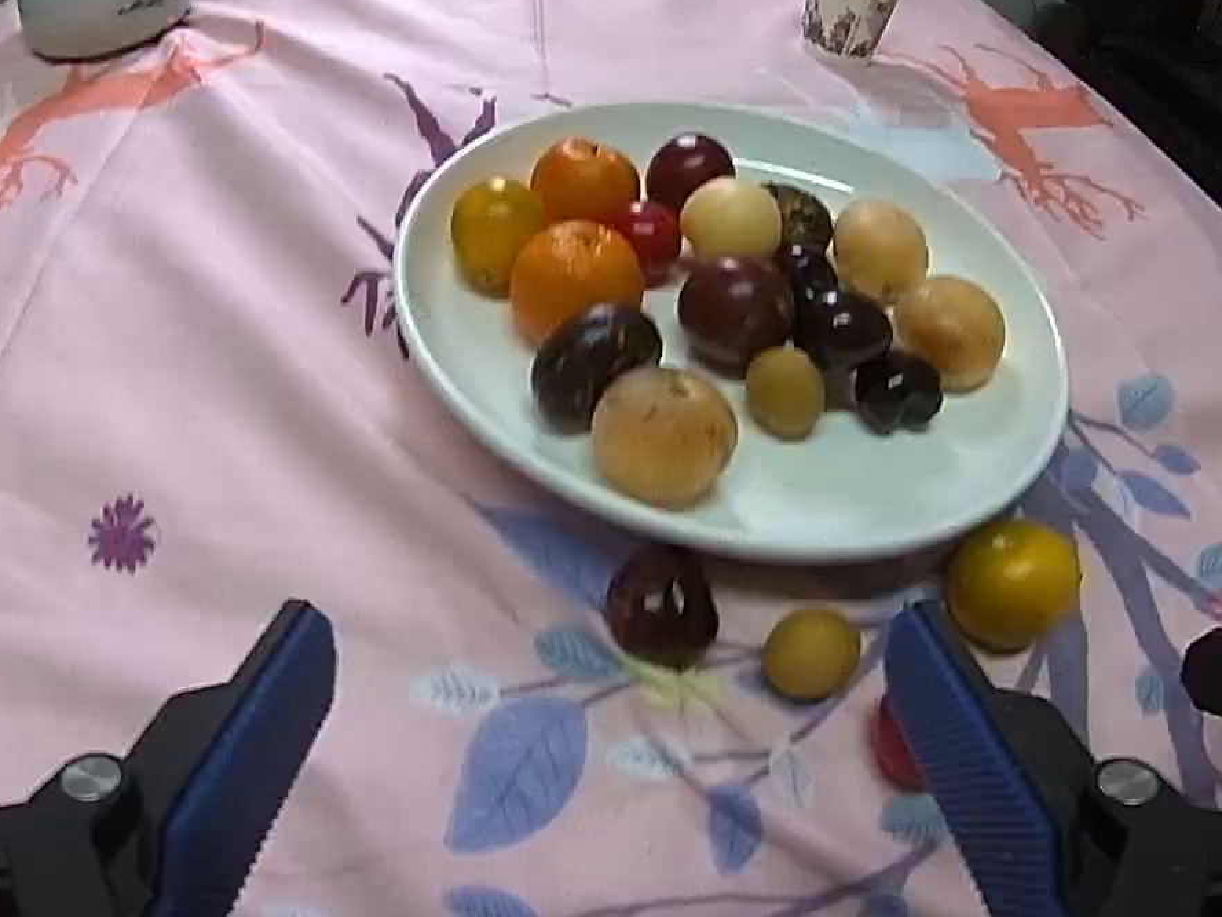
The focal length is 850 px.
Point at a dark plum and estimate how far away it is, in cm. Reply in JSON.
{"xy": [663, 603], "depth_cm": 21.5}
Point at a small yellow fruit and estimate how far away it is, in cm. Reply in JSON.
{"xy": [812, 650], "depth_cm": 21.0}
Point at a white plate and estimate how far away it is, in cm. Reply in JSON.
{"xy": [882, 501], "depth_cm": 26.5}
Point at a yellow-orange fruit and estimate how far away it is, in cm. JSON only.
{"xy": [1013, 581], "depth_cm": 21.8}
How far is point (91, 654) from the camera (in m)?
0.200
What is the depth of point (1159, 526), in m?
0.275
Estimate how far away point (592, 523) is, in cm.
25.3
